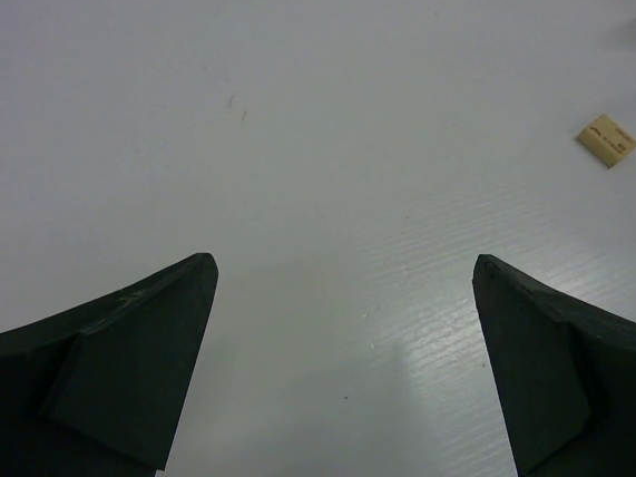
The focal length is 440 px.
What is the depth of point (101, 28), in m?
0.339
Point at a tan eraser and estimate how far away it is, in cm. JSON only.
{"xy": [603, 137], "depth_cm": 29.3}
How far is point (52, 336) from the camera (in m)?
0.078
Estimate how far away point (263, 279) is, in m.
0.261
